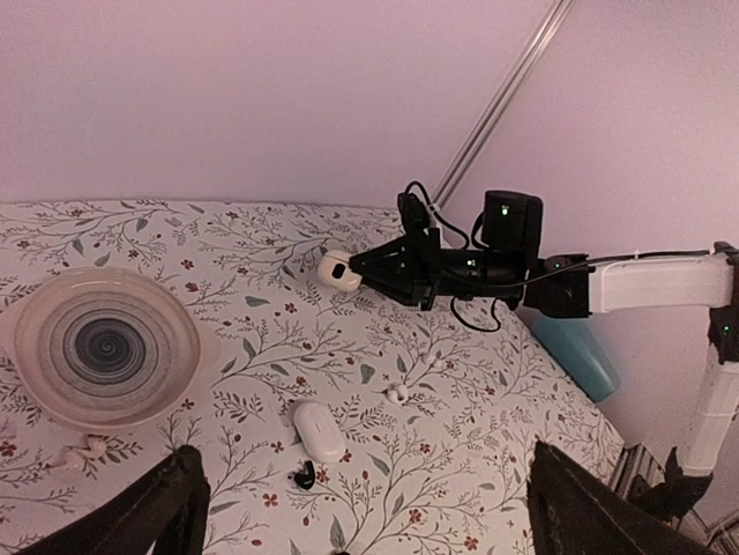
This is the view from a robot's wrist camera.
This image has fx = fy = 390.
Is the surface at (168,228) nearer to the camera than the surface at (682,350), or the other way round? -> surface at (168,228)
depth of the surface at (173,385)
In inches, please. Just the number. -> 13
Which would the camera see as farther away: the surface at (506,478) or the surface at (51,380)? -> surface at (506,478)
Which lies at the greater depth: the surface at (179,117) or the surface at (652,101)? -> surface at (652,101)
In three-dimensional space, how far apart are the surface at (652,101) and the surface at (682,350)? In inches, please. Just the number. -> 19
